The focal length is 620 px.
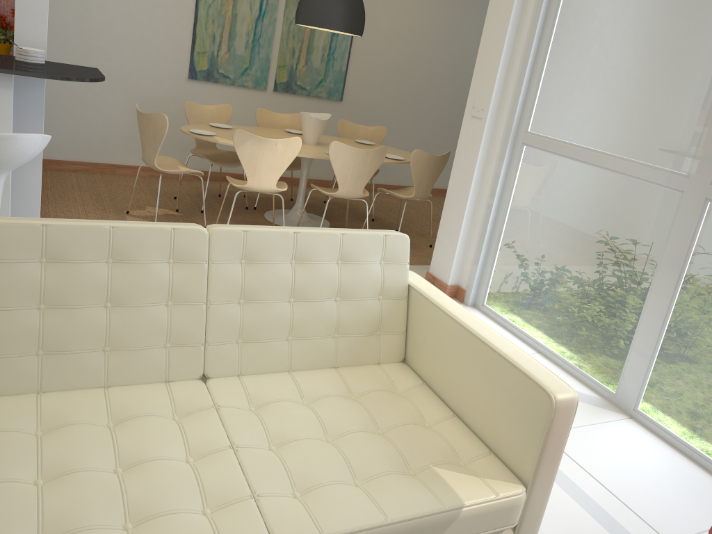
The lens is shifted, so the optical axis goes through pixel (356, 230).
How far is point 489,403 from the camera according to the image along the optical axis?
1955 mm

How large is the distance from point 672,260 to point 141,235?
2.51m

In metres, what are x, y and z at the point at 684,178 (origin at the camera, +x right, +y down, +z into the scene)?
(1.60, -0.26, 3.01)

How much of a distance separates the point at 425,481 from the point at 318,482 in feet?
1.03

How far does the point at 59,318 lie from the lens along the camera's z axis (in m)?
1.81

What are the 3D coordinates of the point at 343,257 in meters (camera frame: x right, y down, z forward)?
(-0.05, 0.10, 2.25)

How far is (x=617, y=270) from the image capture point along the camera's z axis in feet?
11.0

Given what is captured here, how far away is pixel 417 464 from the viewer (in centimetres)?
182

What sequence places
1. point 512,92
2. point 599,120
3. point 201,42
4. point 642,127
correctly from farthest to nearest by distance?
point 201,42, point 512,92, point 599,120, point 642,127

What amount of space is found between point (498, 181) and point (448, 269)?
74 cm

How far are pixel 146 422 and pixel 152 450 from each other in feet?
0.42

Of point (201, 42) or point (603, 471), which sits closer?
point (603, 471)

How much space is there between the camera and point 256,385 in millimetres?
2038

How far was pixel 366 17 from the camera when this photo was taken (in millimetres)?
6806

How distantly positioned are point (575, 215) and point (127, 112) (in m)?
4.41

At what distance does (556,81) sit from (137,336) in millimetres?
2940

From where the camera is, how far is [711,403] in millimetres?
2867

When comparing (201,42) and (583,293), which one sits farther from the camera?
(201,42)

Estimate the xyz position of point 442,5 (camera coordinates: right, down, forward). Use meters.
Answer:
(1.01, -2.63, 7.17)

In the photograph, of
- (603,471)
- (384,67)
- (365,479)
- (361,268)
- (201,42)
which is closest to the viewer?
(365,479)

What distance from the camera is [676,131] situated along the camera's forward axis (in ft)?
10.1

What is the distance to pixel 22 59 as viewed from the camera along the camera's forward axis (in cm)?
319

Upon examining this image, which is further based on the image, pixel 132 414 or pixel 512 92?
pixel 512 92
